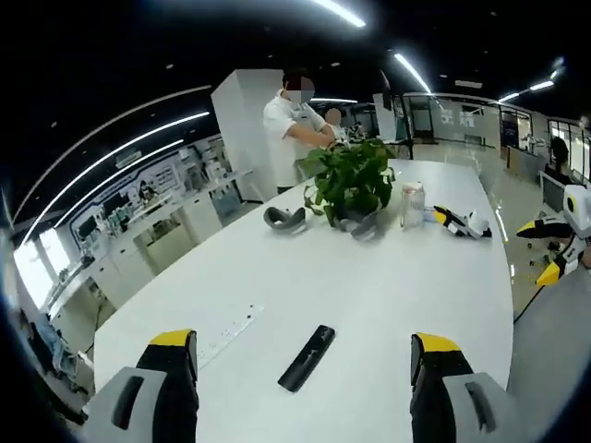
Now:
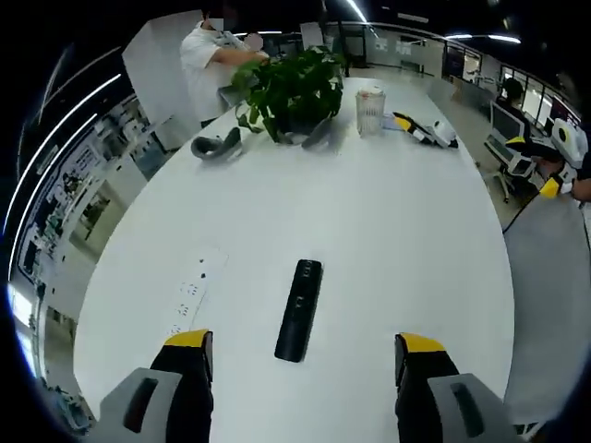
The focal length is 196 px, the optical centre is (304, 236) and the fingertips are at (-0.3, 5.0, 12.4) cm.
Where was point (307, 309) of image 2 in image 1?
[313, 358]
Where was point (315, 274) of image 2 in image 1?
[328, 337]
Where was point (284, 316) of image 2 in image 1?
[295, 359]
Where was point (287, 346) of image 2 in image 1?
[289, 379]
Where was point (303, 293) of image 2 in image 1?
[315, 347]
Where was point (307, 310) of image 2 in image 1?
[314, 359]
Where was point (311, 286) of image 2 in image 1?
[323, 344]
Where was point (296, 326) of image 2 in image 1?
[301, 368]
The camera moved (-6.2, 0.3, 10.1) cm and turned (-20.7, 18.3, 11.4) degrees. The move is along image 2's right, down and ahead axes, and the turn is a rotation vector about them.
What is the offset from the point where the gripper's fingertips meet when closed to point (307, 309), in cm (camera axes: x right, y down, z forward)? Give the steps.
Same point in image 1: (313, 358)
Lens distortion: too large to triangulate
Depth ≈ 25.9 cm
Right of the camera ≈ 0.3 cm
Down from the camera ≈ 10.3 cm
From the fingertips = (right, down, depth) − fingertips = (0.3, 10.3, 25.9) − (-0.3, 5.0, 12.4) = (0.6, 5.3, 13.5) cm
Would closing now pinch that exact spot? no
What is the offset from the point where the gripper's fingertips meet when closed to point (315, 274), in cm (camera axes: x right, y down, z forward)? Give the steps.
Same point in image 1: (328, 337)
Lens distortion: too large to triangulate
Depth ≈ 28.6 cm
Right of the camera ≈ 1.5 cm
Down from the camera ≈ 5.7 cm
From the fingertips = (right, down, depth) − fingertips = (1.5, 5.7, 28.6) − (-0.3, 5.0, 12.4) = (1.8, 0.7, 16.2) cm
Would closing now pinch that exact spot? no
